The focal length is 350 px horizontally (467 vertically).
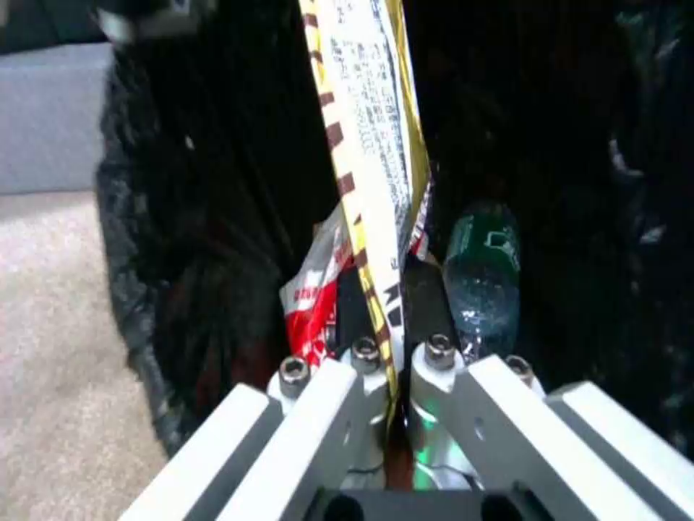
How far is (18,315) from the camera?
0.50 metres

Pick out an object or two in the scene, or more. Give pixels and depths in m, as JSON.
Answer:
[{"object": "green label", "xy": [486, 246], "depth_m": 0.255}]

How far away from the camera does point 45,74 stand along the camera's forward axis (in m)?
0.53

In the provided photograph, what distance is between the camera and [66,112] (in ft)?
1.83

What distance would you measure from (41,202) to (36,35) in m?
0.22

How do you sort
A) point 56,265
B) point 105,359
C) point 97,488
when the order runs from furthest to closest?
point 56,265 → point 105,359 → point 97,488

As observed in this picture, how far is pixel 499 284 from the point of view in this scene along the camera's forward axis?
0.24 meters

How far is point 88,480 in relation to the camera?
0.39 metres

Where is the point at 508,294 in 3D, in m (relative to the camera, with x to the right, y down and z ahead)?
(0.110, 0.017, 0.239)

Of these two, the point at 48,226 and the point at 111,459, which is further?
the point at 48,226

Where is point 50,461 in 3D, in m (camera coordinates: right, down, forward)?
(-0.337, 0.171, 0.397)

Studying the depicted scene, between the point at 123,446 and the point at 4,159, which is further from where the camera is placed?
the point at 4,159

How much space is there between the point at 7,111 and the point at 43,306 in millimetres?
244

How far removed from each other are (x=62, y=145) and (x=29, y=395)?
321 mm

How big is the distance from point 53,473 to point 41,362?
0.13 meters

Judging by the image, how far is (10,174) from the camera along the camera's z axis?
605 mm

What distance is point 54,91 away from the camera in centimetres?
53.9

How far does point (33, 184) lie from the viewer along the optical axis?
24.47 inches
